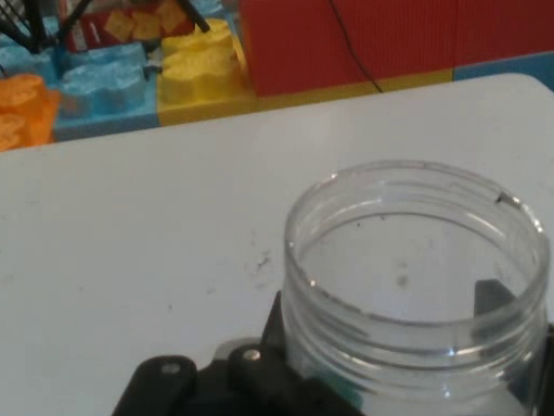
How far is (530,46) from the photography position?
0.958 m

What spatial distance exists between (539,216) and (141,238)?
1.005 ft

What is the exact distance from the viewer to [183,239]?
51.4 cm

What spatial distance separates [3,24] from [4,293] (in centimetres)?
54.8

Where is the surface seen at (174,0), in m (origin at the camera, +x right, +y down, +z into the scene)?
(-0.165, -0.332, 1.050)

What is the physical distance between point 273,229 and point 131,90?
49.5cm

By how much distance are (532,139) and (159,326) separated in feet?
1.216

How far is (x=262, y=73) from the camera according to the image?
91.1cm

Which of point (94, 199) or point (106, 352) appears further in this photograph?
point (94, 199)

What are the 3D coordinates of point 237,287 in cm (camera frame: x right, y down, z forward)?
(-2.8, 5.6, 46.2)

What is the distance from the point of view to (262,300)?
1.476 feet

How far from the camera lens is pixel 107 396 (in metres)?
0.393

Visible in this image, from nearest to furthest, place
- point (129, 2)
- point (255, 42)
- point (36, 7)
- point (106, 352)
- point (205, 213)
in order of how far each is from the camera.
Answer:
1. point (106, 352)
2. point (205, 213)
3. point (255, 42)
4. point (36, 7)
5. point (129, 2)

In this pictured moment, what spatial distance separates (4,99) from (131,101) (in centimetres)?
17.4

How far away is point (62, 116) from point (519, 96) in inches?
24.20

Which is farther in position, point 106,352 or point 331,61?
point 331,61

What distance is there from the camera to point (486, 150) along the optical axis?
58.5cm

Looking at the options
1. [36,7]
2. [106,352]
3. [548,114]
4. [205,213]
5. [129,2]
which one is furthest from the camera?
[129,2]

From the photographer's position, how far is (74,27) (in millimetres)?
1017

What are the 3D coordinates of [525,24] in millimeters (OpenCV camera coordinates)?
(352, -260, 939)

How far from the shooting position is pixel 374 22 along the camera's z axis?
0.899 m

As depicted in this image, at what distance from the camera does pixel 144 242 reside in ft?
1.693

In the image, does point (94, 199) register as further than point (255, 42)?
No
